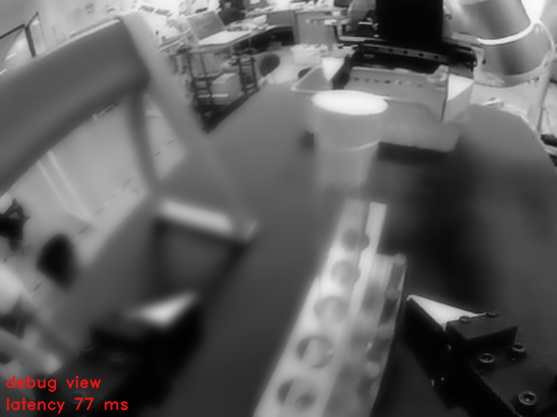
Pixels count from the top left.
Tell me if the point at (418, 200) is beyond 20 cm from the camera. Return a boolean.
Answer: true
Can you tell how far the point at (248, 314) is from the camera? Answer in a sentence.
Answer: It's 26.3 cm away.
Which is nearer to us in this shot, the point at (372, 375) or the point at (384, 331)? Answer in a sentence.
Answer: The point at (372, 375) is nearer the lens.
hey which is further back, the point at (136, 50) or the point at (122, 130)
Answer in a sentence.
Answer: My answer is the point at (122, 130).
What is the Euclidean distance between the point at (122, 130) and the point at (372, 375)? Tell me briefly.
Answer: Looks like 336.9 cm.
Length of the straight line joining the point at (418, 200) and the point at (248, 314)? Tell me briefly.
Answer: 25.3 cm
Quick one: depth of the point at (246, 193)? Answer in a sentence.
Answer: I'd estimate 39.6 cm.
